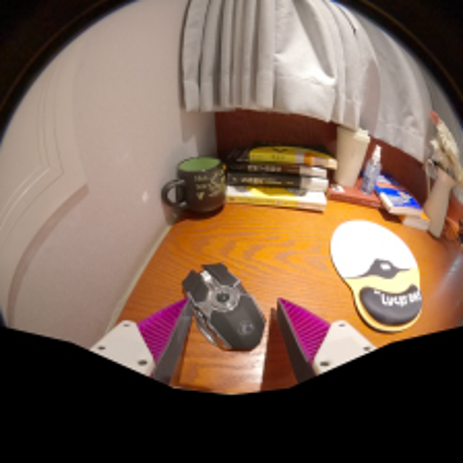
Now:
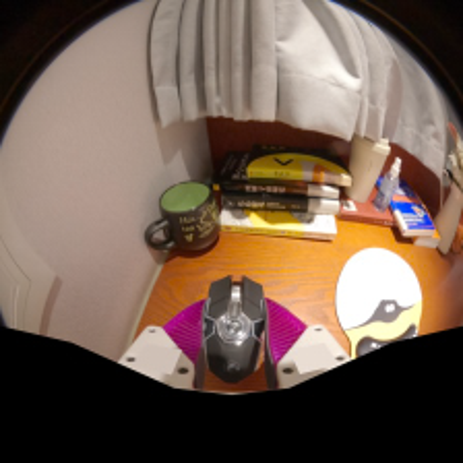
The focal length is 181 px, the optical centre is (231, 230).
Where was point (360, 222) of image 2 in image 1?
[349, 203]
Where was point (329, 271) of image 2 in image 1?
[322, 233]
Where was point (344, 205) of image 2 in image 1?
[332, 187]
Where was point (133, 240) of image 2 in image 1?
[152, 191]
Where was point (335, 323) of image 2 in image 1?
[334, 273]
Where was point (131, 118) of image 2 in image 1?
[165, 98]
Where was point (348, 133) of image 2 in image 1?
[326, 116]
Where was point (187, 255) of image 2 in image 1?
[195, 218]
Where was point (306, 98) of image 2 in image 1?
[294, 91]
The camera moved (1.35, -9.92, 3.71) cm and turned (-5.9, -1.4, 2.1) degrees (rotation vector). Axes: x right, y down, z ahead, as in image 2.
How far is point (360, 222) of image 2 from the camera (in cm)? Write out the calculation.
Match in image 1: (349, 203)
Lens distortion: too large to triangulate
Depth ≈ 32.2 cm
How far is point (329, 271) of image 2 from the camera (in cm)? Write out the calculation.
Match in image 1: (322, 233)
Lens distortion: too large to triangulate
Depth ≈ 25.9 cm
